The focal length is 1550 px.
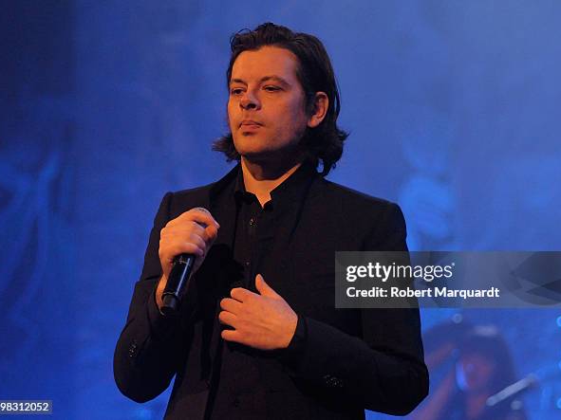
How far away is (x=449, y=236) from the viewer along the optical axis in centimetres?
439

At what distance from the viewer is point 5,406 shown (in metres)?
4.66

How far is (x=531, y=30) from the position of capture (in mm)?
4460

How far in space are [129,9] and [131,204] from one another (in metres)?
0.61

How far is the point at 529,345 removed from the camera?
14.1ft

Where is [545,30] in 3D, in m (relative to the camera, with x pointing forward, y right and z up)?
(4.45, 0.76, 0.52)

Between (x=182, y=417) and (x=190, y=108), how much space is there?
82.2 inches

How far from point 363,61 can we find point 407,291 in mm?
1579

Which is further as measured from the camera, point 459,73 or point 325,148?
point 459,73

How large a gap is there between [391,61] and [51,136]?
1078mm

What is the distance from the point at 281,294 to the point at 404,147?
1.71 meters

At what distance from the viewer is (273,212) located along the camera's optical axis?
118 inches

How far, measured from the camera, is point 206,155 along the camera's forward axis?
464 cm

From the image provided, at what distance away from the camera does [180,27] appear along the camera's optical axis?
15.5 ft

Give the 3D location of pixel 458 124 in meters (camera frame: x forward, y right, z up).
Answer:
(4.46, 0.51, 0.25)

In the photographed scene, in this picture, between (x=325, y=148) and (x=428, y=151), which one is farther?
(x=428, y=151)

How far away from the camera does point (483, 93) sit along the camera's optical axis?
4.47 m

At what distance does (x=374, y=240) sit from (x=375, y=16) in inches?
67.8

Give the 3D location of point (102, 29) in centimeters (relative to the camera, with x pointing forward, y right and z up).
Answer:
(479, -55, 56)

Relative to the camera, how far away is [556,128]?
14.4ft

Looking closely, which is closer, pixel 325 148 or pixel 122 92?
pixel 325 148
